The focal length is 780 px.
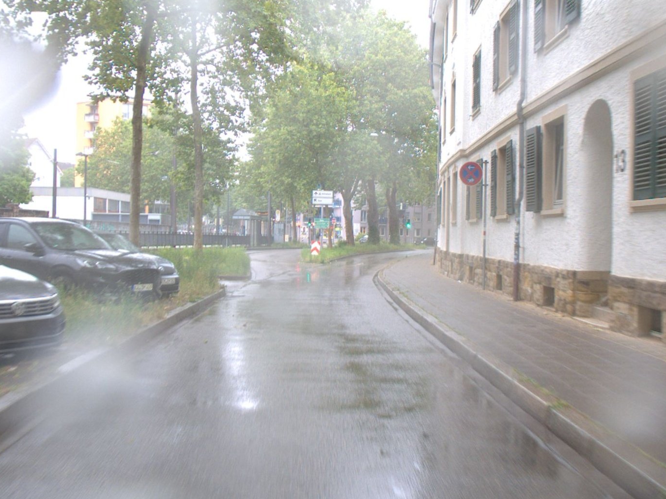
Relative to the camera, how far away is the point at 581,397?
650cm

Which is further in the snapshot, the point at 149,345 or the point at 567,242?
the point at 567,242

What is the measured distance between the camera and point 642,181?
10.4 metres

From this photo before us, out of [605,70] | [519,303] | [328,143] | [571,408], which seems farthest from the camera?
[328,143]

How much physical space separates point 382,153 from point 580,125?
160ft

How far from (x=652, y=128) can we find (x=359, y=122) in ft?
179

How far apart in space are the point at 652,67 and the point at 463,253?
14.0 metres

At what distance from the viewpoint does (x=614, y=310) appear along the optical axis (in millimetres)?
11806

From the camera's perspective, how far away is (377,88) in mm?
58811

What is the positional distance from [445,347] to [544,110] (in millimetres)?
6530

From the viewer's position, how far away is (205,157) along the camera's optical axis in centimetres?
3105

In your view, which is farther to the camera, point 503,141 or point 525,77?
point 503,141

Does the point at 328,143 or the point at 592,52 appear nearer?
the point at 592,52

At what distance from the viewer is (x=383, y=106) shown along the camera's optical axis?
195 feet

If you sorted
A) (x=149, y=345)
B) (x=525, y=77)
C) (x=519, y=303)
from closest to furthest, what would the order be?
1. (x=149, y=345)
2. (x=519, y=303)
3. (x=525, y=77)

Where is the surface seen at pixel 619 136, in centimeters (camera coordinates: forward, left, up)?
(1116, -408, 154)

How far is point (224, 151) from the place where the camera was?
31.5 m

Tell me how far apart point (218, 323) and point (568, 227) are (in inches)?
239

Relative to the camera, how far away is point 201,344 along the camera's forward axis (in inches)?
383

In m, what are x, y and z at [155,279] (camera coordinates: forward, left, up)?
(13.53, 3.09, -0.50)

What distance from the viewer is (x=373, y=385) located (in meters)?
7.42

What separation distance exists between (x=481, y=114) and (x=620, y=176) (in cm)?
992

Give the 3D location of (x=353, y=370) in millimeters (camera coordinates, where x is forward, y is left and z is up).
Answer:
(8259, -219, -1213)
